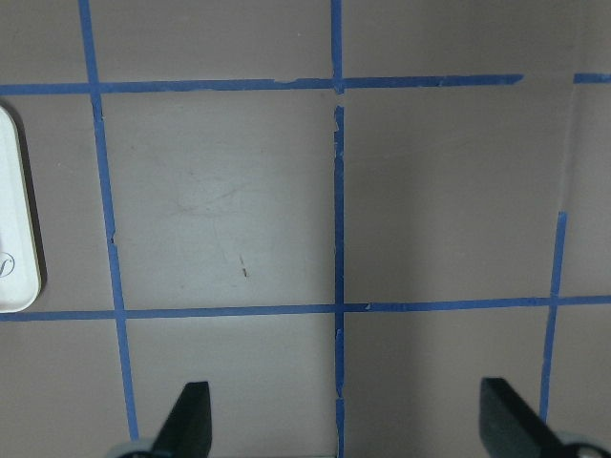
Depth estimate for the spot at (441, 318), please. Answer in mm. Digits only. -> 497
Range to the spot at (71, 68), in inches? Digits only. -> 17.0
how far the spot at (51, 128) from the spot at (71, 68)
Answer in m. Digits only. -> 0.063
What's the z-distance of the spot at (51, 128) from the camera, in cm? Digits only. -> 44.3
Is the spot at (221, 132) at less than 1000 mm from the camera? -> yes
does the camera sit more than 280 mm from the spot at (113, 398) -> yes
